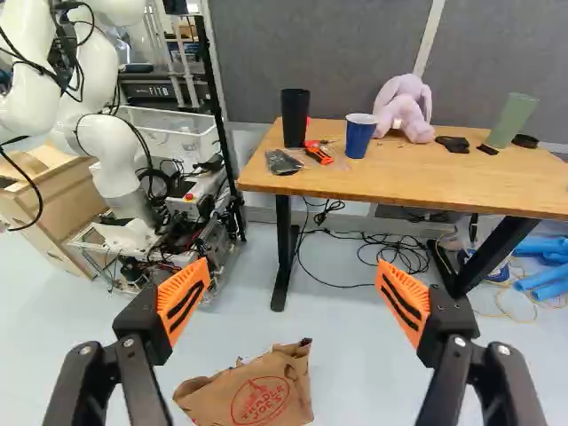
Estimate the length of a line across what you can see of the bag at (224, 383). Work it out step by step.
True span ≈ 35.2 cm
Edge pixels: (178, 385), (308, 381)
Span in the image = √((308 − 178)² + (385 − 381)²) = 130 px
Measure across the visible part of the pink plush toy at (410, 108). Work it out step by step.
True span ≈ 21.1 cm
Edge pixels: (373, 108), (431, 108)
Span in the image = 431 − 373 = 58 px
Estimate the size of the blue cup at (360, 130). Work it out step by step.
True span ≈ 13.1 cm
Edge pixels: (360, 158), (361, 114)
Span in the image = √((361 − 360)² + (158 − 114)²) = 44 px
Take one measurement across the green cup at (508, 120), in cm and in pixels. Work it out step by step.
True span ≈ 7.5 cm
Edge pixels: (501, 116), (522, 127)
Span in the image = √((522 − 501)² + (127 − 116)²) = 24 px
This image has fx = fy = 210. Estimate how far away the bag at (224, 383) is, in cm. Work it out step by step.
Depth = focal length × true span ÷ span in the image = 210 × 35.2 ÷ 130 = 56.9 cm
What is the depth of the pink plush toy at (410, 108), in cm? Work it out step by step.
Depth = focal length × true span ÷ span in the image = 210 × 21.1 ÷ 58 = 76.4 cm
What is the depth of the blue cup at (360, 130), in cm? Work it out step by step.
Depth = focal length × true span ÷ span in the image = 210 × 13.1 ÷ 44 = 62.5 cm
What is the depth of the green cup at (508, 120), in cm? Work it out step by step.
Depth = focal length × true span ÷ span in the image = 210 × 7.5 ÷ 24 = 65.6 cm
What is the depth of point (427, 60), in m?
0.816
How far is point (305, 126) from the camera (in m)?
0.697
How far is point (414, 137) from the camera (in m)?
0.733
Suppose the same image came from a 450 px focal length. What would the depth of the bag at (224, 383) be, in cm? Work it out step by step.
Depth = focal length × true span ÷ span in the image = 450 × 35.2 ÷ 130 = 121.8 cm
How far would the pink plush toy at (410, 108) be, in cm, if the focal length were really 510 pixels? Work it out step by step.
Depth = focal length × true span ÷ span in the image = 510 × 21.1 ÷ 58 = 185.5 cm
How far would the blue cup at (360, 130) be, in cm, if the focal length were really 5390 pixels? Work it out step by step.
Depth = focal length × true span ÷ span in the image = 5390 × 13.1 ÷ 44 = 1604.8 cm
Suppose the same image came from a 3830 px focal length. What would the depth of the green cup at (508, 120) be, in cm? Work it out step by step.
Depth = focal length × true span ÷ span in the image = 3830 × 7.5 ÷ 24 = 1196.9 cm
